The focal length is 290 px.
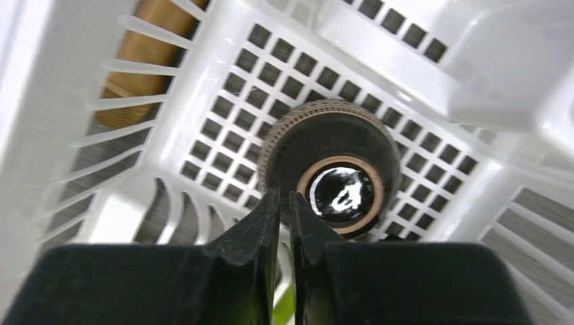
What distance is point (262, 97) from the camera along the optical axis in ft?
0.744

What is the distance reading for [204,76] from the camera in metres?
0.216

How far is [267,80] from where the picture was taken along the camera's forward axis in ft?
0.732

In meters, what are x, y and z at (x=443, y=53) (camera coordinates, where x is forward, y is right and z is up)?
(0.222, 0.118, 0.084)

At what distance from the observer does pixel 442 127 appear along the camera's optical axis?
235 mm

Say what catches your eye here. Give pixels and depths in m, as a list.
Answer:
- bowl [338,169]: 0.179 m

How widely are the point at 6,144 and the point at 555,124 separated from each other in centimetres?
23.5

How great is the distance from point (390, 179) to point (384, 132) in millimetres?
33

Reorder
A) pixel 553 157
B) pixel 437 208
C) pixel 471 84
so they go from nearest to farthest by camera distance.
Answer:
pixel 553 157
pixel 471 84
pixel 437 208

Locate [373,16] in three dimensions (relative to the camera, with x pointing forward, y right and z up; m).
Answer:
(0.213, 0.062, 0.108)

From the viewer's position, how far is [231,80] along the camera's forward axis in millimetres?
223

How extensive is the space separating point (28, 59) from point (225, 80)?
0.453 feet

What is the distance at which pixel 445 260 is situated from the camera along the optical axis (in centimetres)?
3.4

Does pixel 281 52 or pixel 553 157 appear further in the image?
pixel 281 52

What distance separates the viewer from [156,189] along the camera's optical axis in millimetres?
224

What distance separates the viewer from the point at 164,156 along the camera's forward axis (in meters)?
0.230

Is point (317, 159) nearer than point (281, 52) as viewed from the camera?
Yes

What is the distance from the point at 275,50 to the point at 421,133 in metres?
0.133
